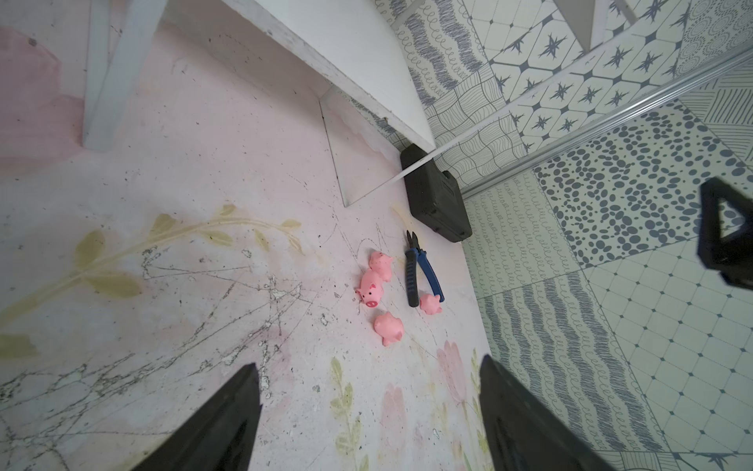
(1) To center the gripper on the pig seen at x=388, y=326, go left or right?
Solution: right
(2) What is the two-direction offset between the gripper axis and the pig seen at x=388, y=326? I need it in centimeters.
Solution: right: 2.3 cm and down: 18.3 cm
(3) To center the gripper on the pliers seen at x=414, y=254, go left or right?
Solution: right
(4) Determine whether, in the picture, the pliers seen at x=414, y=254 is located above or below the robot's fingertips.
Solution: above
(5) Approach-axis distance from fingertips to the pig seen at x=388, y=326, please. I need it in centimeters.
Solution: 20.1 cm
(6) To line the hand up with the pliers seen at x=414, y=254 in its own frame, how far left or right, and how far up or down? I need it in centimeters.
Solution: right: 8.3 cm and down: 18.2 cm
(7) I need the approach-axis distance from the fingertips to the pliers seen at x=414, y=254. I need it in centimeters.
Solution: 37.2 cm
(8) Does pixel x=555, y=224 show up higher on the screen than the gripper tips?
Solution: yes
